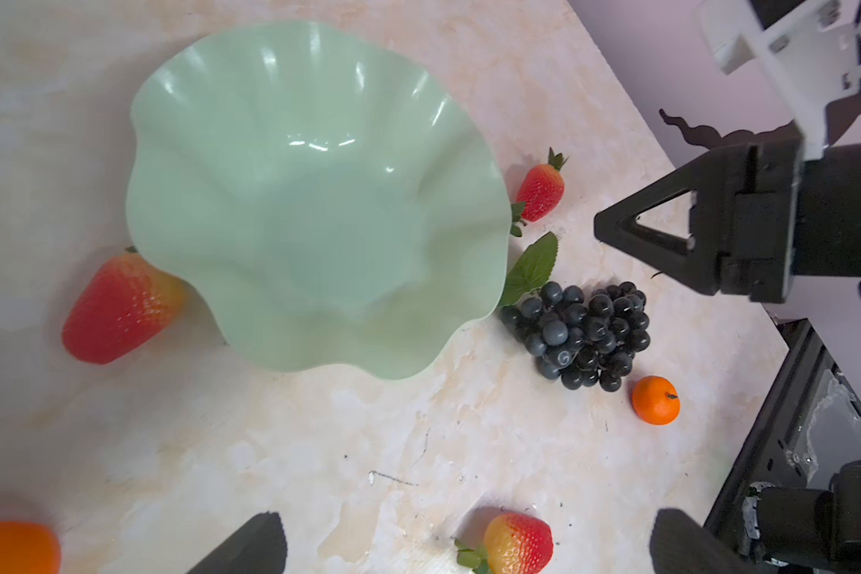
### Using clock directions with 12 straight ahead, is the orange near (654, 392) nearer 9 o'clock or 3 o'clock for someone behind the camera facing the same way?
3 o'clock.

### If the photo is cropped starting at the upper edge, would the green leaf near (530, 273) be removed before the orange near (654, 392)?
Yes.

### If the robot must leave behind whichever item appears nearer the bottom of the photo, which of the red-yellow strawberry near (130, 302) or the orange near (654, 392) does it take?
The red-yellow strawberry.

### Moving at the same steady speed straight from the camera, which could the gripper reach first, the green leaf or the red-yellow strawberry near (130, 302)?
The red-yellow strawberry.

### In the camera image, which way does the gripper travel when it goes straight from the red-yellow strawberry near (130, 302) over to the green leaf: left or right?
Right.

### A bar sliding in from the left side of the image would reach which one last, the red-yellow strawberry near (130, 302) or the orange near (654, 392)?
The orange.

